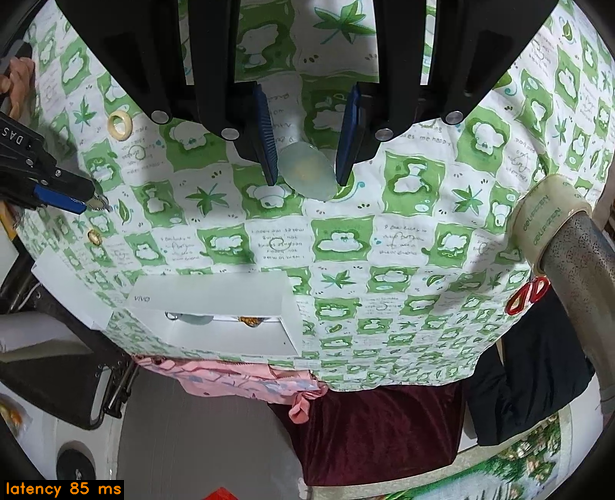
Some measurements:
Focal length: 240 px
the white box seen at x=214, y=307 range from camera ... 185 mm
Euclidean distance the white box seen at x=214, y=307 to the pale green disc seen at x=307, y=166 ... 139 mm
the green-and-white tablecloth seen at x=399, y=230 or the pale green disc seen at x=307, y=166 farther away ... the green-and-white tablecloth
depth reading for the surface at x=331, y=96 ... 108 mm
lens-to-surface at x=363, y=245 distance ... 179 mm
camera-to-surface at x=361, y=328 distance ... 275 mm
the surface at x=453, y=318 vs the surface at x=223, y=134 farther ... the surface at x=453, y=318
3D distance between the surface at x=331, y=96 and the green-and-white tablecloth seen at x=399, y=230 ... 106 mm
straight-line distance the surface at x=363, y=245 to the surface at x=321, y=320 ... 123 mm
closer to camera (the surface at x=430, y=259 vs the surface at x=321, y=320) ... the surface at x=430, y=259
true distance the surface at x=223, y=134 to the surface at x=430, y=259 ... 183 mm
